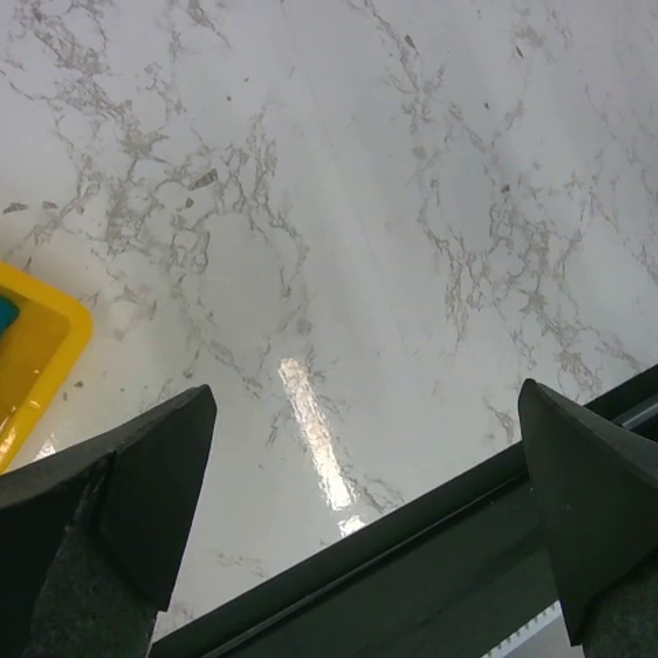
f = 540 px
Operator: Does the black rail at pixel x=472, y=547 appear on the right-hand side relative to the gripper? Yes or no?
Robot: yes
Operator: Which side of the fingers is the yellow tray at pixel x=40, y=343 on, and how far over (mm)? Reply in plain English.
Robot: 213 millimeters to the left.
Operator: How far is the black rail at pixel x=472, y=547 beyond where the jaws currently end, along the gripper axis (mm)? Reply in plain English.
Robot: 71 millimeters from the fingertips.
